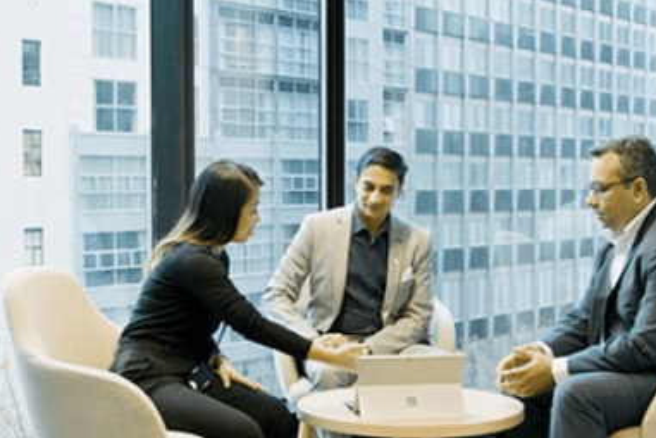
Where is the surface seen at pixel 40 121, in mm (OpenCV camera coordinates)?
(-930, -314, 3989)

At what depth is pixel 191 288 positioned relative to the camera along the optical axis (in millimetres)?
3502

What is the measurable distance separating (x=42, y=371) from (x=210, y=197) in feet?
2.30

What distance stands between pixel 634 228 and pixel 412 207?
1.46 meters

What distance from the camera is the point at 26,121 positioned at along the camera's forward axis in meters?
3.95

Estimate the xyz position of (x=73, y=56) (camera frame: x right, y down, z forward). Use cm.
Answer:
(-84, -54, 409)

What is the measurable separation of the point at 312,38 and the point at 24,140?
1.47 m

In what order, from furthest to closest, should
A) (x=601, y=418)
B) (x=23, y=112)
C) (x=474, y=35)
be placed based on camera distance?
(x=474, y=35)
(x=23, y=112)
(x=601, y=418)

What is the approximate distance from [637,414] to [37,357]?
1649 mm

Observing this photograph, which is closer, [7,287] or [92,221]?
[7,287]

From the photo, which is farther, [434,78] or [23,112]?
[434,78]

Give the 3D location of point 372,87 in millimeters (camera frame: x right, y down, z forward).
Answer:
(181, -533, 5019)

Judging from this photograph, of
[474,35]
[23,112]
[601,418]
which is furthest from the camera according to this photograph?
[474,35]

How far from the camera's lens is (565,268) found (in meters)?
4.65

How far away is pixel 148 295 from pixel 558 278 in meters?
1.76

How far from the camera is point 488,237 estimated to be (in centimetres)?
479

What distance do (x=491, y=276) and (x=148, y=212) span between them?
4.45ft

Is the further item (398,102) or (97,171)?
(398,102)

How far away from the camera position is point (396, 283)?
13.8 feet

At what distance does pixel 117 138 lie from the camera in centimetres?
424

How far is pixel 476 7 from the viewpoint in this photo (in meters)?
4.80

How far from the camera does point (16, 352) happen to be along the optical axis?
3363 millimetres

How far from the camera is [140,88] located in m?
4.32
